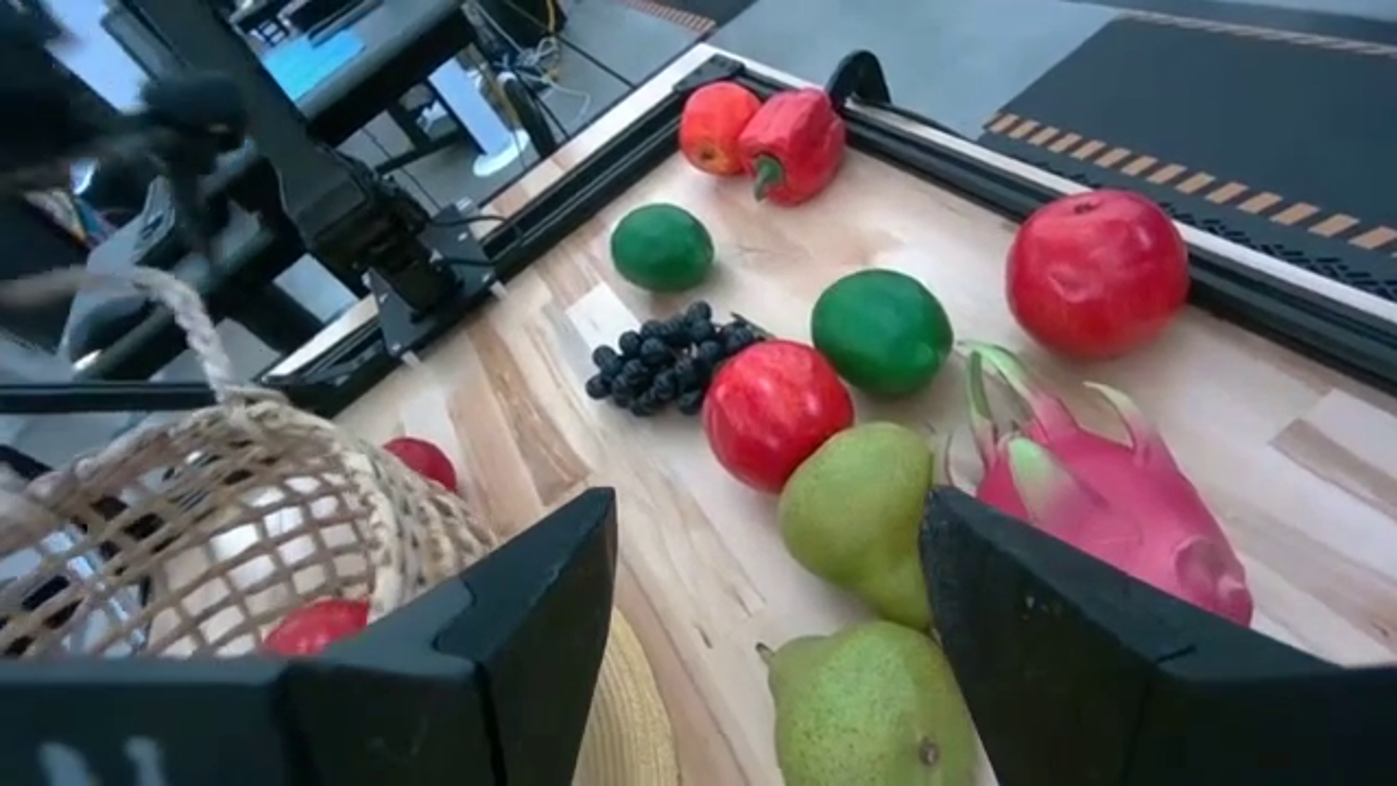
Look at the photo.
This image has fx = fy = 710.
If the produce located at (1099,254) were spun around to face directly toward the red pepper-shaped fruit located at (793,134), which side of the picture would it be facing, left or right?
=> left
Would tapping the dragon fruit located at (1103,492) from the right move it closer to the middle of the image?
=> yes
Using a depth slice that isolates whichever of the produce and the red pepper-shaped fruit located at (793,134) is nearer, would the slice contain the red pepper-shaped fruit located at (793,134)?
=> no
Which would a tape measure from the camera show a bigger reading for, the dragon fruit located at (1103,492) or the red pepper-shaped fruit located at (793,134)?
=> the red pepper-shaped fruit
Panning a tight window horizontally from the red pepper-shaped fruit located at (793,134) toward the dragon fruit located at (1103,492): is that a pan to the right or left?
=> right
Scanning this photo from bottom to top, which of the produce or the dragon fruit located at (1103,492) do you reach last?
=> the produce
